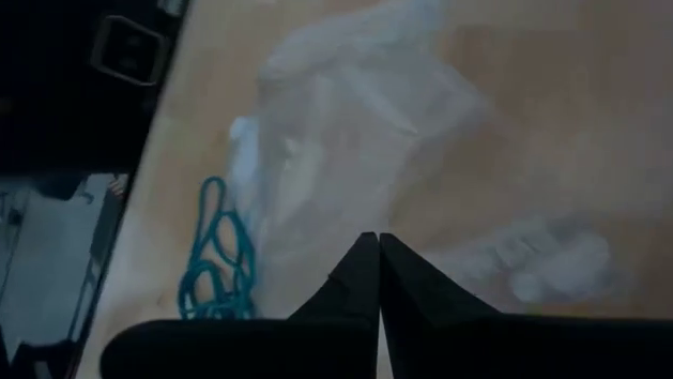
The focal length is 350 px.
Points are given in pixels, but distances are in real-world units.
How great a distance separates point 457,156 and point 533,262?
0.156ft

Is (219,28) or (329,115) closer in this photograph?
(329,115)

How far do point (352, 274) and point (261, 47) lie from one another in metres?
0.195

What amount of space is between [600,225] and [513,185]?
0.094 ft

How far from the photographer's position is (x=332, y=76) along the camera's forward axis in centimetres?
18.6

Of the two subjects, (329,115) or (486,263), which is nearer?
(486,263)

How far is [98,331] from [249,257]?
212 millimetres

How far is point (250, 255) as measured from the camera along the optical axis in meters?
0.201

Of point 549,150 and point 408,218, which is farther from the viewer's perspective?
point 408,218

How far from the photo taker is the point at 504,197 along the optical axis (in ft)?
0.412

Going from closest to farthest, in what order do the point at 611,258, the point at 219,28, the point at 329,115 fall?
1. the point at 611,258
2. the point at 329,115
3. the point at 219,28

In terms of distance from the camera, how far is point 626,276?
0.334 feet

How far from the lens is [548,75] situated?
4.85 inches

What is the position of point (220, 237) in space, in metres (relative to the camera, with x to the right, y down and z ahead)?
(-0.073, 0.030, 0.221)

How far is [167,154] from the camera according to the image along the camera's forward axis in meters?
0.281

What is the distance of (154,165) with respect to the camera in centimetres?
29.2

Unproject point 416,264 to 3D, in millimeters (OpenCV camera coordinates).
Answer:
(18, 17, 80)

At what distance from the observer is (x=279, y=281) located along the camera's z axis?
18.5 centimetres

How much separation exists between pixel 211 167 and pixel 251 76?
0.068 metres

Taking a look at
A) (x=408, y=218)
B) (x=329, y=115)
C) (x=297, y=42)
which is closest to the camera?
(x=408, y=218)

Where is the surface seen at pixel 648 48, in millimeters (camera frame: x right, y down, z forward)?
(98, -44, 107)

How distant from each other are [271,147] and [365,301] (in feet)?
0.510

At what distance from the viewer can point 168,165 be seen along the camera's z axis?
0.277 metres
